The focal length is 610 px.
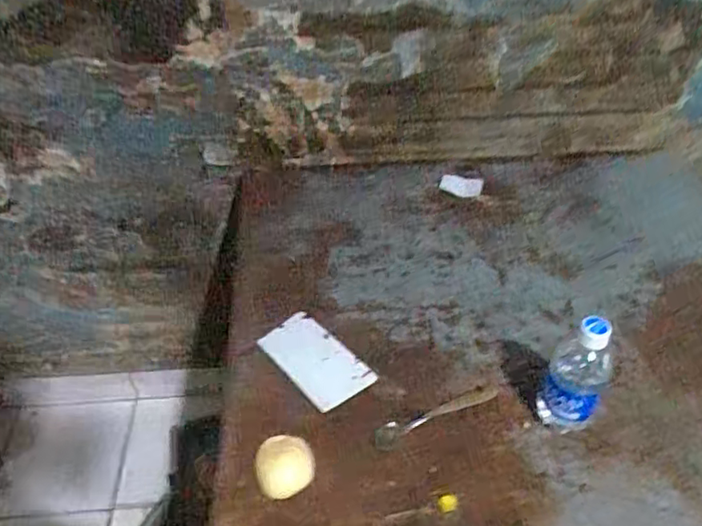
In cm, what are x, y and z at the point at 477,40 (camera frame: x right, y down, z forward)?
(19.0, -33.5, 91.3)

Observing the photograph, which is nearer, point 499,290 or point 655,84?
point 499,290

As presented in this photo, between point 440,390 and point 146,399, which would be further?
point 146,399

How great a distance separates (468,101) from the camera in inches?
40.66

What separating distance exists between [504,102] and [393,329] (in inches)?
18.37

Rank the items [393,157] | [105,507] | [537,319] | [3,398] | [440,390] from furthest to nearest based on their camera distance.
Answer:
[3,398] → [105,507] → [393,157] → [537,319] → [440,390]

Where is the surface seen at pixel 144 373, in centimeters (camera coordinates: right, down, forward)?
(-56.2, 30.0, 165.2)

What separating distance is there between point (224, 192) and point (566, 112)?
61.3cm

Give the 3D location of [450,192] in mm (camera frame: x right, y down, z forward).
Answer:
(168, -119, 1019)

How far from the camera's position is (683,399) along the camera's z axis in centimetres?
74.8

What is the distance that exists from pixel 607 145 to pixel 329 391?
705 millimetres

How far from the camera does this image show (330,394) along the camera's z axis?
0.751m

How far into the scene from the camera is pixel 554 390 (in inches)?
26.39

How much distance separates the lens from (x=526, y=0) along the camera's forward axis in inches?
33.76

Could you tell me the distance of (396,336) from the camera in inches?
32.41

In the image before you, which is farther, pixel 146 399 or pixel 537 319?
pixel 146 399

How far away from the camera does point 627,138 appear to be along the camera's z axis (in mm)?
1091

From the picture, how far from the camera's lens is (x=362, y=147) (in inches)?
42.75

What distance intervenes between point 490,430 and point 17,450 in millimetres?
1370

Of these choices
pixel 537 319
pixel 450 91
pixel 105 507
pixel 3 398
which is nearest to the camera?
pixel 537 319

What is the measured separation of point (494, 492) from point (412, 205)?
46.7cm

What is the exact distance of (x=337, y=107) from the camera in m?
1.034

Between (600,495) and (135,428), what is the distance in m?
1.251
